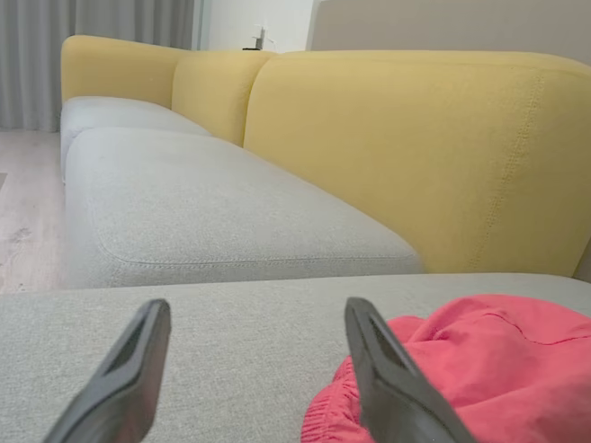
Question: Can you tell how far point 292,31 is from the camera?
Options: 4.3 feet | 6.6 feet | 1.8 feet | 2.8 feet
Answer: 6.6 feet

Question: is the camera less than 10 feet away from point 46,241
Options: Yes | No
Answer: Yes

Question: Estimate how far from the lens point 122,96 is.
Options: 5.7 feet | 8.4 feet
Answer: 8.4 feet

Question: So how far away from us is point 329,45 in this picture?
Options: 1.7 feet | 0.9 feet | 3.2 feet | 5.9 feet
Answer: 5.9 feet

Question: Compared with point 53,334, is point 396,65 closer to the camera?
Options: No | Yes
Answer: No

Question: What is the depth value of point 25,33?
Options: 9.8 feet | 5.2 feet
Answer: 9.8 feet

